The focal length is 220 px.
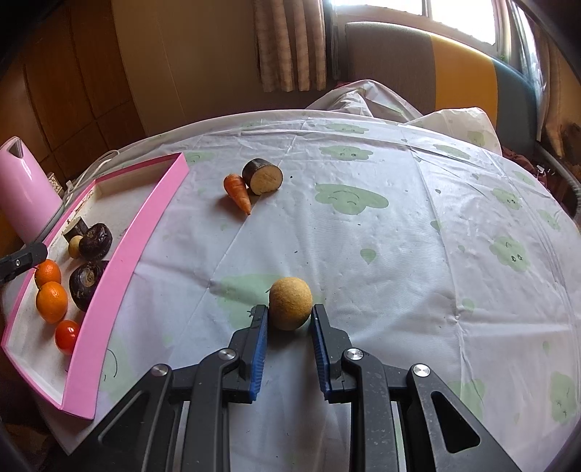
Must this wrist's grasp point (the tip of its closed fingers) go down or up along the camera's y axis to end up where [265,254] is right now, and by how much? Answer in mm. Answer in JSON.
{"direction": "up", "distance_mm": 36}

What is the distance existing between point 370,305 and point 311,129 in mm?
290

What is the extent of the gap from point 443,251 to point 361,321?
0.094m

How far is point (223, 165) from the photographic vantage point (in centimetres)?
26.2

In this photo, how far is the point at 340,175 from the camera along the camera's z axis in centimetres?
22.1

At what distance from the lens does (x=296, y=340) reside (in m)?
0.115

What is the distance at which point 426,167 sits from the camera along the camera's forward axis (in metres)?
0.228

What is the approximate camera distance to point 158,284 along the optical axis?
0.148 metres

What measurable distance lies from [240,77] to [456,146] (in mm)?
1172

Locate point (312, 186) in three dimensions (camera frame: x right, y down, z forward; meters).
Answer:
(0.023, -0.066, 0.212)

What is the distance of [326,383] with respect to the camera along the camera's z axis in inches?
2.61

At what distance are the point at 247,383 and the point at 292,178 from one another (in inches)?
7.94

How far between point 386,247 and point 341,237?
35 mm

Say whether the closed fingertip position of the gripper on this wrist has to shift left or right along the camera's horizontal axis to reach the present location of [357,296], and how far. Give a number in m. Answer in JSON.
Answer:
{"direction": "right", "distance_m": 0.041}

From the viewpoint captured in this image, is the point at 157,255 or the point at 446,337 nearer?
the point at 446,337

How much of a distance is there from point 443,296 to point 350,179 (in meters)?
0.146

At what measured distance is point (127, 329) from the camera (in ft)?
0.402

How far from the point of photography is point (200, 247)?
0.559ft

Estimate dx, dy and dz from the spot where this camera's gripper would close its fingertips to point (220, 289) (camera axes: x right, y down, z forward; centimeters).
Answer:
(-4.7, -1.3, 1.4)

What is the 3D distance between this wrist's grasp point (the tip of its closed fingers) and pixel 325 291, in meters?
0.026

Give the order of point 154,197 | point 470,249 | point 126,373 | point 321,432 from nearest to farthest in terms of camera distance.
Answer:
point 321,432 → point 126,373 → point 470,249 → point 154,197

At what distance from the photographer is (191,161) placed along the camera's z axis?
0.286 meters

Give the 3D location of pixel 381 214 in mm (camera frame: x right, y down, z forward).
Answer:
(80, -33, 178)

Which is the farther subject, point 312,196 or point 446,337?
point 312,196

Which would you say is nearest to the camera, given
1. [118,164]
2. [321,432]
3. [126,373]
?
[321,432]

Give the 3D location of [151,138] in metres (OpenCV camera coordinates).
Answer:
(-0.300, -0.250, 0.371)

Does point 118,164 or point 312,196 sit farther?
point 118,164
